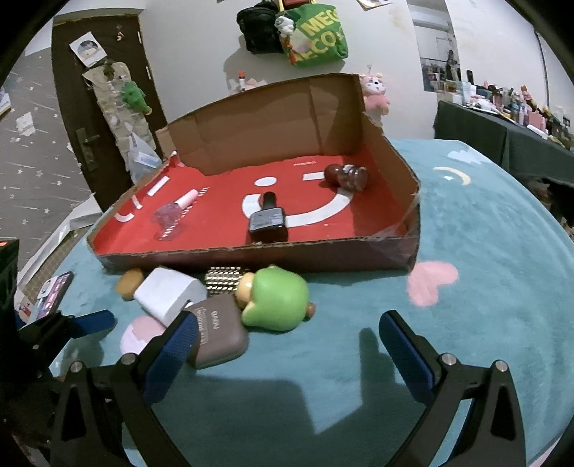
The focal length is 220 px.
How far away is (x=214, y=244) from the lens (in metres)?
0.219

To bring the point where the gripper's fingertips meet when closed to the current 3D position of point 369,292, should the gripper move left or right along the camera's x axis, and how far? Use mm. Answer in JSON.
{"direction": "right", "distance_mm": 55}

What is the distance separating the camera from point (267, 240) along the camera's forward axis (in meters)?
0.193

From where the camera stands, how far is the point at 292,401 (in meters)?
0.101

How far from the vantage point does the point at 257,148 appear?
354 millimetres

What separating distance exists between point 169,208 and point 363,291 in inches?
10.79

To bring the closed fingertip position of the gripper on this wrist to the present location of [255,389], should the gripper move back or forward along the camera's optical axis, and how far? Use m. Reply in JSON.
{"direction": "back", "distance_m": 0.019}

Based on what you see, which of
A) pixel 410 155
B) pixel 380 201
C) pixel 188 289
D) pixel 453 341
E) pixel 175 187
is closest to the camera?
pixel 453 341

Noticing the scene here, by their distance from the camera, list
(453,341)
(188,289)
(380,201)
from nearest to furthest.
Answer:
(453,341), (188,289), (380,201)

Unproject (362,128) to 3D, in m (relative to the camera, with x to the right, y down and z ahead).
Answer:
(0.116, -0.189, 0.293)

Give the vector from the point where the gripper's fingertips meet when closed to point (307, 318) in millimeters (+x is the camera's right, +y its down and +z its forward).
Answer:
(12, 9, 11)

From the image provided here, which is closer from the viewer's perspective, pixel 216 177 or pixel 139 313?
pixel 139 313

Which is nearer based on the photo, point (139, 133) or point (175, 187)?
point (175, 187)

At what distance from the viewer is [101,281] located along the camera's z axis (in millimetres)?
229

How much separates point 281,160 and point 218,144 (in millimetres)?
123

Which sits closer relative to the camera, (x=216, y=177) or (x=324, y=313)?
(x=324, y=313)

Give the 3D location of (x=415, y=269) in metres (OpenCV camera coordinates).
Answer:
(0.097, 0.015, 0.147)

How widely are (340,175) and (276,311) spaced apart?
177mm

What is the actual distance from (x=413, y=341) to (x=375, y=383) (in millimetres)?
43

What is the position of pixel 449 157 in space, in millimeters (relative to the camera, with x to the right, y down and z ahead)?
(287, -163, 288)

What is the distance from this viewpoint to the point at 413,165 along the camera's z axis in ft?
0.916

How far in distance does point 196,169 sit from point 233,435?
43.4 cm

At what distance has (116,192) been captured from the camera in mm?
922

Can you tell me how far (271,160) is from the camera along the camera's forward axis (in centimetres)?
36.5

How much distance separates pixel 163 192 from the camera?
1.094 ft

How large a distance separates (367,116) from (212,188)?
265mm

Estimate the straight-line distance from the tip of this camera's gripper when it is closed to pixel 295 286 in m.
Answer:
0.015
